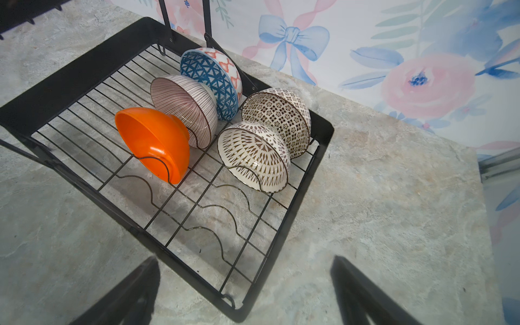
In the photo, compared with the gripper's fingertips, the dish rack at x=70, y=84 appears higher.
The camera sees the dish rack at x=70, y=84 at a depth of 11.7 inches.
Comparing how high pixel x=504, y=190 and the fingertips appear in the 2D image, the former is higher.
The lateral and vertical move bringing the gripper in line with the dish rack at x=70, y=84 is 11.1 inches to the left and 2.4 inches up.
